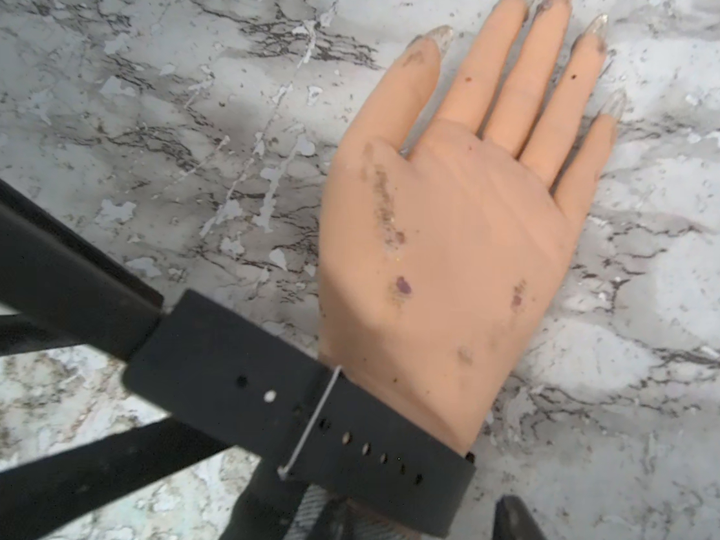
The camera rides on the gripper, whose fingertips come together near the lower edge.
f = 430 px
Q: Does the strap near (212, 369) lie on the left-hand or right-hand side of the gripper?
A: Left, no doubt.
